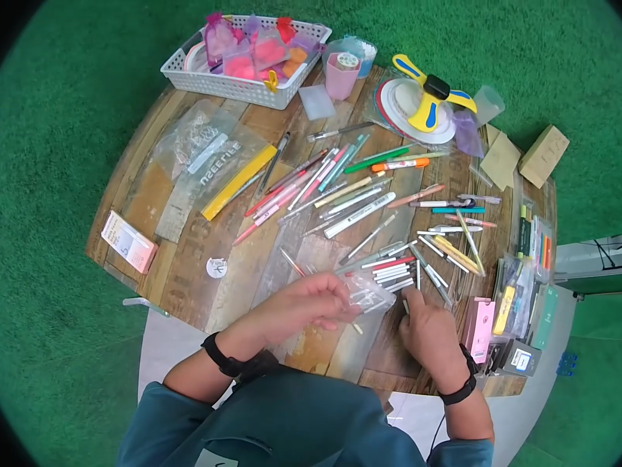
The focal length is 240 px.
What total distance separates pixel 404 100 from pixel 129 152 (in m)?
0.626

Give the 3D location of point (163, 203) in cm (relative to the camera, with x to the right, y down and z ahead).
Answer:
(-28.9, -5.8, 40.1)

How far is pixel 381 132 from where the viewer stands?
0.444 m

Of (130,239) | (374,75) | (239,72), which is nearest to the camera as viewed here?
(130,239)

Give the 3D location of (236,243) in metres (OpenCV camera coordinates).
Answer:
(-0.126, 0.017, 0.396)

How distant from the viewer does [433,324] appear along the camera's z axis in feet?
0.963

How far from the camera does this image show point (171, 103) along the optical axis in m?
0.440

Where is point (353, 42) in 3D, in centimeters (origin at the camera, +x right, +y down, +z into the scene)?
(8.1, -40.5, 38.1)

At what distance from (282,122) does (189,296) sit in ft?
1.225

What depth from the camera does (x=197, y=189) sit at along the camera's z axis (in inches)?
16.12

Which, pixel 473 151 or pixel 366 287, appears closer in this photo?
pixel 366 287

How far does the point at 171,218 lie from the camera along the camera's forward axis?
396mm

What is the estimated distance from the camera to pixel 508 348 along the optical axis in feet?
1.030

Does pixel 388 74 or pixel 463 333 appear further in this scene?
pixel 388 74

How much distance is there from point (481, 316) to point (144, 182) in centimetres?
72.9

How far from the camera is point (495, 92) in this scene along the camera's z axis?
0.362m

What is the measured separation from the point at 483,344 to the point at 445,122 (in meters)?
0.488

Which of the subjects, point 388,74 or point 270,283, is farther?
point 388,74

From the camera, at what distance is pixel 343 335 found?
37.2 cm

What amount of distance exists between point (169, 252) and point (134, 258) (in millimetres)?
78

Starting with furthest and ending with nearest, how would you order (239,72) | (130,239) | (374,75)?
(374,75) → (239,72) → (130,239)

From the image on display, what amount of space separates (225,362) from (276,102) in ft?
1.507

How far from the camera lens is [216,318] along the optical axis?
374mm
